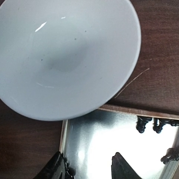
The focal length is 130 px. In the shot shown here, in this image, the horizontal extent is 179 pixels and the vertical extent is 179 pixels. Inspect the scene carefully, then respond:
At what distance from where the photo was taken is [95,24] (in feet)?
0.35

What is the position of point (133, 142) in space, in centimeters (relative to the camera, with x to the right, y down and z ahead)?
(5.5, 6.7, 14.1)

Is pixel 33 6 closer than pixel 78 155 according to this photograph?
Yes

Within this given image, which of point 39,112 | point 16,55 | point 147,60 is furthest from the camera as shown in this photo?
point 147,60

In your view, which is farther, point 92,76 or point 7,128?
point 7,128

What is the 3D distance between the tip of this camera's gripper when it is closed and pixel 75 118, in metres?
0.06

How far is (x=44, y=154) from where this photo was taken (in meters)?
0.14

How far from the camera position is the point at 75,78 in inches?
4.63

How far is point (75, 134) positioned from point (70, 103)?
0.07 m

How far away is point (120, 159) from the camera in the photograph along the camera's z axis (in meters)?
0.08

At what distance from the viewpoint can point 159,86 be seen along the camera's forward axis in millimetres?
139

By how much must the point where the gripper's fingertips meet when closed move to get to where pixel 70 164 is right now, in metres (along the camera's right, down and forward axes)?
(-0.024, 0.042, 0.052)

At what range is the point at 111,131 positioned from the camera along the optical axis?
14.1cm

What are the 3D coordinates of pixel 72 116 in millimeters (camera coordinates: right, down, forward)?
(-10, 17, 76)

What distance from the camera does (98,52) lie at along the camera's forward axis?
0.375 ft

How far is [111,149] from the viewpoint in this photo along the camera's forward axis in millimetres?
142

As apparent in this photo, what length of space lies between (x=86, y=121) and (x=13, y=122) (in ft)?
0.32

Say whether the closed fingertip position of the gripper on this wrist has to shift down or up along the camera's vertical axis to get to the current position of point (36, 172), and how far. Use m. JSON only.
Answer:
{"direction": "down", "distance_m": 0.065}

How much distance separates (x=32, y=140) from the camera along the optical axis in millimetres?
143

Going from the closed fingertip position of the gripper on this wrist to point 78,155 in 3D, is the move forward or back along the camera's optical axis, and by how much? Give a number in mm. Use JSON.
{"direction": "forward", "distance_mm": 51}

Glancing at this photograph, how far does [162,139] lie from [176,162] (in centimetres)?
4.8

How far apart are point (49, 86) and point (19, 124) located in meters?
0.08

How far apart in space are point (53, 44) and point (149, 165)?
0.653 ft

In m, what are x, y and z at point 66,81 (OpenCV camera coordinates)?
(-0.022, -0.008, 0.119)

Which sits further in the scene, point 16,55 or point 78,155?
point 78,155

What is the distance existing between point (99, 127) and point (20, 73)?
10.2cm

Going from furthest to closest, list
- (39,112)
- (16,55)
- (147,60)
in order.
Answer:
(147,60), (16,55), (39,112)
